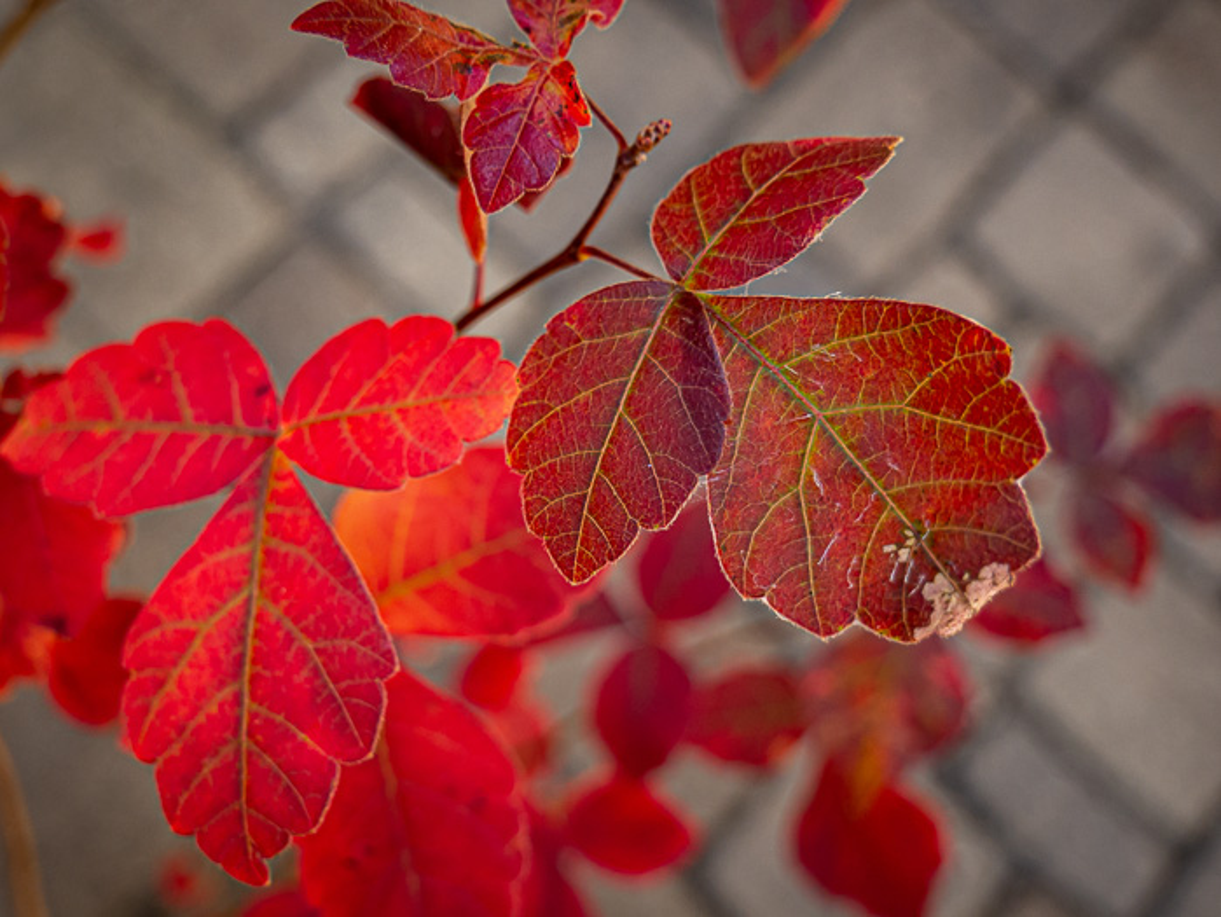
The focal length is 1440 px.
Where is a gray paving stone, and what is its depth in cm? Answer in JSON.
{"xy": [1090, 238], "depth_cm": 76.6}
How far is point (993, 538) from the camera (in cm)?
28.4
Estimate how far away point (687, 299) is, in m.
0.29
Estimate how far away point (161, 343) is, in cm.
31.2
